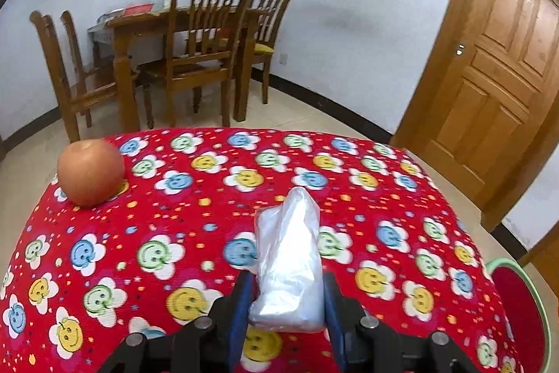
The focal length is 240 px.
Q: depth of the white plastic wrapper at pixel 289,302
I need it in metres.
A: about 0.095 metres
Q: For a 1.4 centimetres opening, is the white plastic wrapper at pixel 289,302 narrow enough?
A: no
